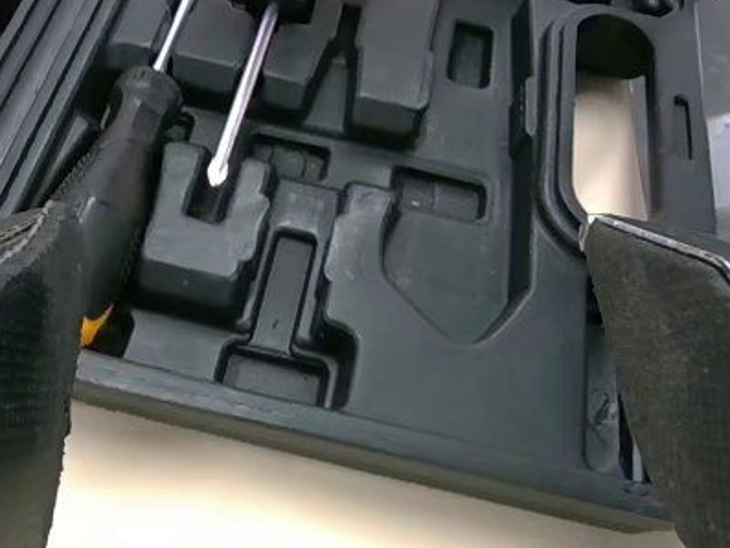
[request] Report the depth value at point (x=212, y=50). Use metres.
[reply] 0.217
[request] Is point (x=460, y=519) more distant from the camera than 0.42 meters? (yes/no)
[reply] no
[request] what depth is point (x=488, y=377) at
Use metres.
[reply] 0.183
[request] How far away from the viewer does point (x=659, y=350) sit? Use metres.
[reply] 0.087
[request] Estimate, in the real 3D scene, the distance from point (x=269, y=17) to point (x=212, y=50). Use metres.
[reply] 0.021
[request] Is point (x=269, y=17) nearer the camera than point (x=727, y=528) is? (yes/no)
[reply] no
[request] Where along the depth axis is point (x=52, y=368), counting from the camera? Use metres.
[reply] 0.078
